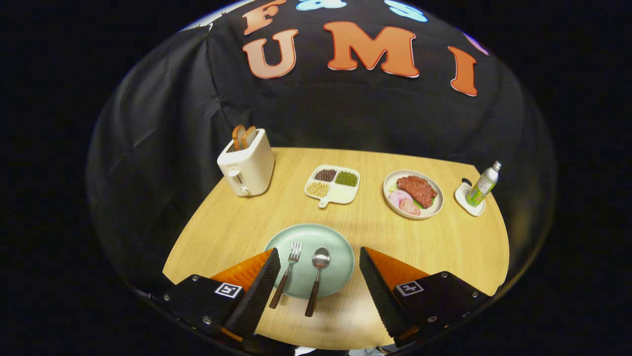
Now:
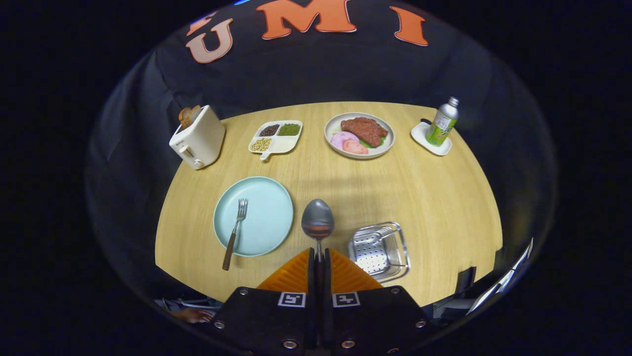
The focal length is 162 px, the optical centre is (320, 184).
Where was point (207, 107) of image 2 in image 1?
[263, 131]
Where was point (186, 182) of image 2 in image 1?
[224, 205]
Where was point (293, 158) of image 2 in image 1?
[351, 210]
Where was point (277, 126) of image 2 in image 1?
[334, 172]
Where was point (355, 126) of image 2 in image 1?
[410, 185]
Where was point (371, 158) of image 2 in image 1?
[422, 219]
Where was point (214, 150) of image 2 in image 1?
[264, 181]
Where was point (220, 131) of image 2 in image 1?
[271, 162]
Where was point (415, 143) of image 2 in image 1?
[457, 204]
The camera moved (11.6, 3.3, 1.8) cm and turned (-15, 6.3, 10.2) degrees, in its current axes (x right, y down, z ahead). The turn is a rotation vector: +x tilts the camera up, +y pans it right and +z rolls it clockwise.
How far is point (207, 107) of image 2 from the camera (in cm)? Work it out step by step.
Match in image 1: (263, 131)
Lens distortion: too large to triangulate
Depth: about 43.8 cm
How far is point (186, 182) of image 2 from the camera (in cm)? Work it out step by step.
Match in image 1: (224, 205)
Lens distortion: too large to triangulate
Depth: about 44.7 cm
